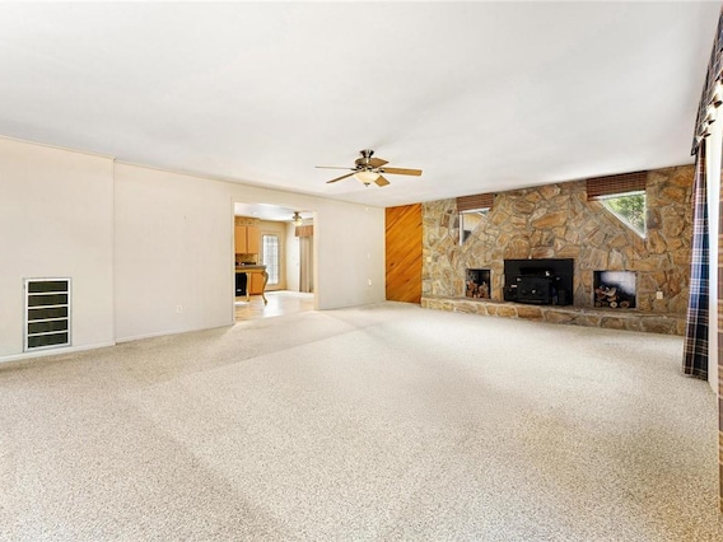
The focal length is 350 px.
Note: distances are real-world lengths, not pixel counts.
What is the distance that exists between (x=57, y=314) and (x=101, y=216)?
1.25 metres

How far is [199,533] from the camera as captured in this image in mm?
1366

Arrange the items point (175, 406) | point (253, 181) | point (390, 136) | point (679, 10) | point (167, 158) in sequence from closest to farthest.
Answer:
1. point (679, 10)
2. point (175, 406)
3. point (390, 136)
4. point (167, 158)
5. point (253, 181)

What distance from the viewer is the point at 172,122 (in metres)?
3.22

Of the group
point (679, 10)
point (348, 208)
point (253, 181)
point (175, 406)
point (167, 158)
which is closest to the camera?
point (679, 10)

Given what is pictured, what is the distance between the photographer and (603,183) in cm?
565

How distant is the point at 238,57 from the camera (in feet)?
7.29

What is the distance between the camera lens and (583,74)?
8.22 ft

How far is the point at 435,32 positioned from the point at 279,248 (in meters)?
10.4

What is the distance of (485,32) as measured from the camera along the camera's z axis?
202 centimetres

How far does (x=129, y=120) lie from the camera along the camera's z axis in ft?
10.3

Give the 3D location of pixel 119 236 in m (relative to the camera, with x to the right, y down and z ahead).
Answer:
(-3.17, -0.45, 4.47)

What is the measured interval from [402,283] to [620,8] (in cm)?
678

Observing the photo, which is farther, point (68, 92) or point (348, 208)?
point (348, 208)

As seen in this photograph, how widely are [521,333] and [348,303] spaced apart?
3.76 meters

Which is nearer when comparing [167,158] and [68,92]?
[68,92]

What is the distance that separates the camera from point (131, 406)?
2.53 m

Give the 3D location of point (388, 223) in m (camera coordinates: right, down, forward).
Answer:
(0.66, -1.17, 8.57)

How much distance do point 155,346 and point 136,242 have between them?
1.46 metres

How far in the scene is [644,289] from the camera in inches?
216

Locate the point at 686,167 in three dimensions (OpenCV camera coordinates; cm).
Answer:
(463, -148, 507)

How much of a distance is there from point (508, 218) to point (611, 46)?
4.70 metres

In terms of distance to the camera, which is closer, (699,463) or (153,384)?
(699,463)
